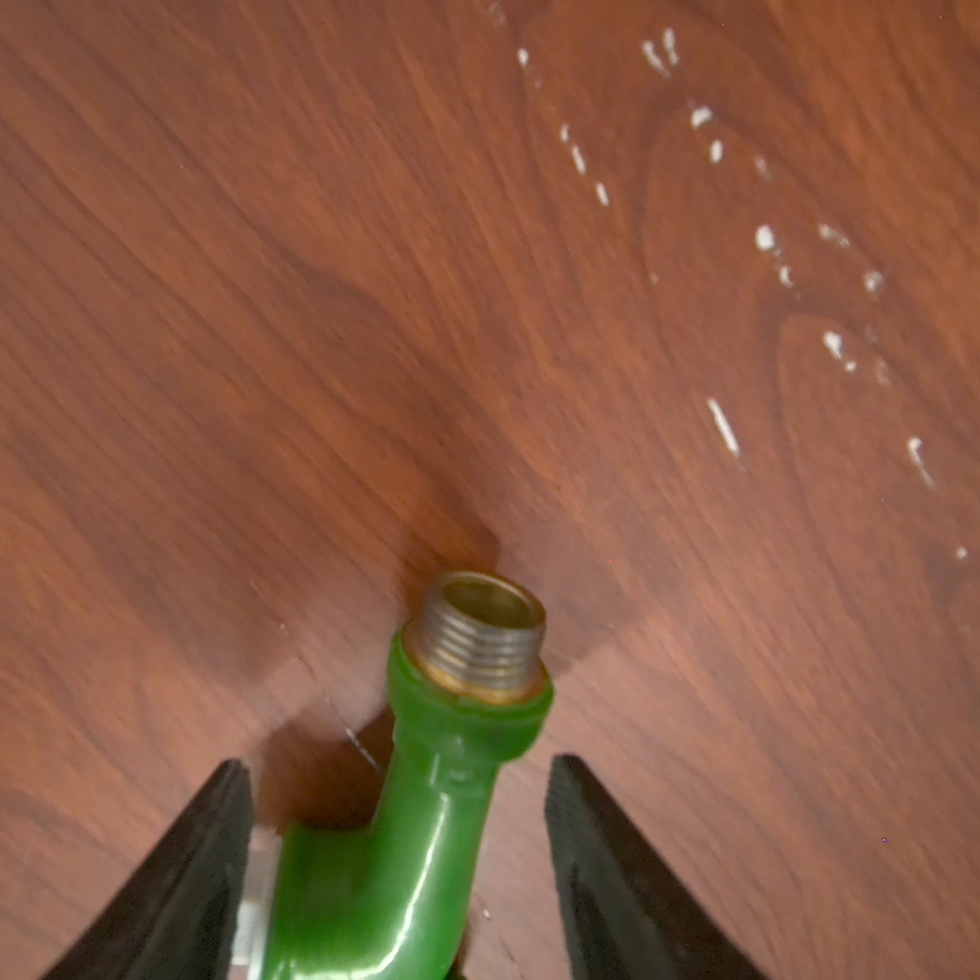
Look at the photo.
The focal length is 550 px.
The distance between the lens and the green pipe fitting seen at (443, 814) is 9 cm.
